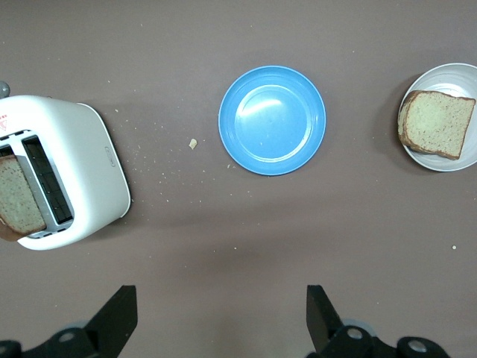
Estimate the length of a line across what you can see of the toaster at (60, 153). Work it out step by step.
Actual span ≈ 21.2 cm
Endpoints: (49, 98), (78, 240)
Apparent span = √((78 − 49)² + (240 − 98)²) = 145 px
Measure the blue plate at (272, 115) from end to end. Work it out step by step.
Actual span ≈ 19.8 cm
Endpoints: (272, 66), (272, 174)
Apparent span = 174 − 66 = 108 px
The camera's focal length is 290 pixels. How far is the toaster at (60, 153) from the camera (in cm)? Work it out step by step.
Distance from the camera = focal length × actual span ÷ apparent span = 290 × 21.2 ÷ 145 = 42.4 cm
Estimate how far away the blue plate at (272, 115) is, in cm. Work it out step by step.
Distance from the camera = focal length × actual span ÷ apparent span = 290 × 19.8 ÷ 108 = 53.2 cm
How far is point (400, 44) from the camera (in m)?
0.534
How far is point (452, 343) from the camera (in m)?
0.622
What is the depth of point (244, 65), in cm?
53.7
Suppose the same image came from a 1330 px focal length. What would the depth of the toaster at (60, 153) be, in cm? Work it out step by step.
Distance from the camera = focal length × actual span ÷ apparent span = 1330 × 21.2 ÷ 145 = 194.5 cm
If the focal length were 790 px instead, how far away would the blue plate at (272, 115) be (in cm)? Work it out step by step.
Distance from the camera = focal length × actual span ÷ apparent span = 790 × 19.8 ÷ 108 = 144.8 cm
